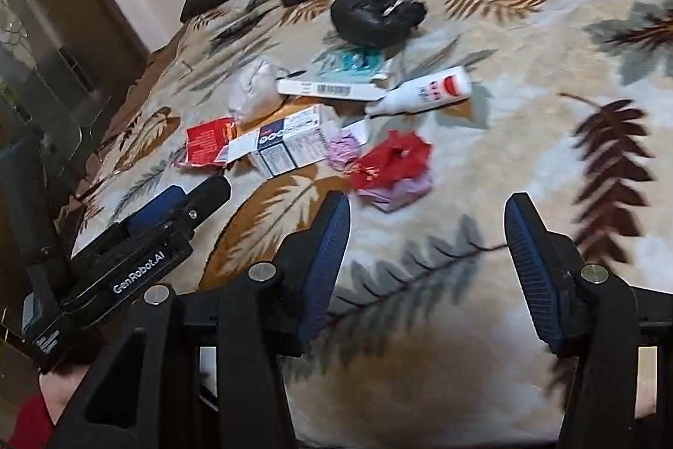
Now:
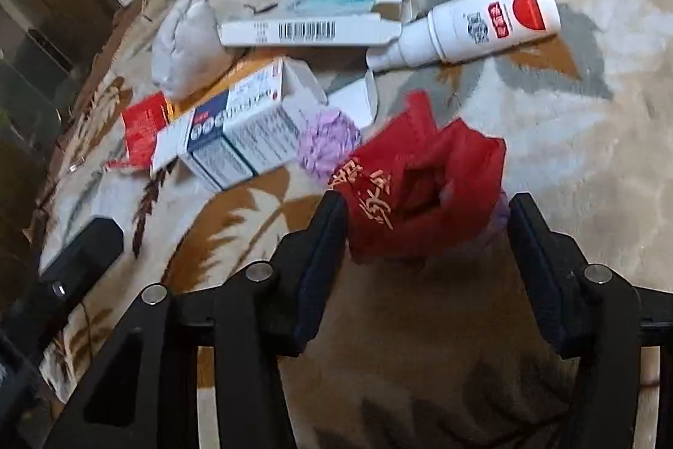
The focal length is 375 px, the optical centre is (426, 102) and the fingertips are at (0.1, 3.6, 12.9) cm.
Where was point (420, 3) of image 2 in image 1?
[398, 79]
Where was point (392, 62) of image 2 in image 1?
[379, 111]
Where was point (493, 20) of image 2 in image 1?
[432, 90]
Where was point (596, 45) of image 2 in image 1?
[487, 105]
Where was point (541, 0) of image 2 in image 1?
[458, 81]
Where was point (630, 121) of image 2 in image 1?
[494, 139]
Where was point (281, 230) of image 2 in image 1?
[313, 193]
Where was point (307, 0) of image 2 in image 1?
[329, 71]
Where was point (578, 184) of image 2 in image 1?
[462, 165]
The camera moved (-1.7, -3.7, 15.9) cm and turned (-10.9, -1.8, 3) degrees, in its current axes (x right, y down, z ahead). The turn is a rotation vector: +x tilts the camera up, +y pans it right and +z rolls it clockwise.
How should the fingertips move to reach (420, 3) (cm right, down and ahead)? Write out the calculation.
Match in image 1: (398, 79)
Lens distortion: small
Without the rotation = (398, 79) rotated by (10.9, 1.8, -3) degrees = (406, 7)
Shift in x = 406 - 420 = -14 px
Pixels from centre = 406 - 426 = -20 px
Depth = (focal length * move right - pixels from centre * move ahead) / shift = (375 * (-1.7) - (-20) * 15.9) / (-14) = (-637.5 - (-318)) / (-14) = -319.5 / (-14) = 22.8 cm
Right of the camera ~ -0.3 cm
Down from the camera ~ -6.2 cm
Offset = (right, down, depth) - fingertips = (-0.3, -6.2, 22.8) - (0.1, 3.6, 12.9) = (-0.4, -9.8, 9.9) cm
Between the fingers? no
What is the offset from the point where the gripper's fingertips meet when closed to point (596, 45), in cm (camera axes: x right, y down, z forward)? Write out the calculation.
Match in image 1: (487, 105)
Lens distortion: too large to triangulate
Depth by eye ~ 15.8 cm
Right of the camera ~ 7.8 cm
Down from the camera ~ -2.6 cm
Offset = (right, down, depth) - fingertips = (7.8, -2.6, 15.8) - (0.1, 3.6, 12.9) = (7.7, -6.2, 2.9) cm
Between the fingers? no
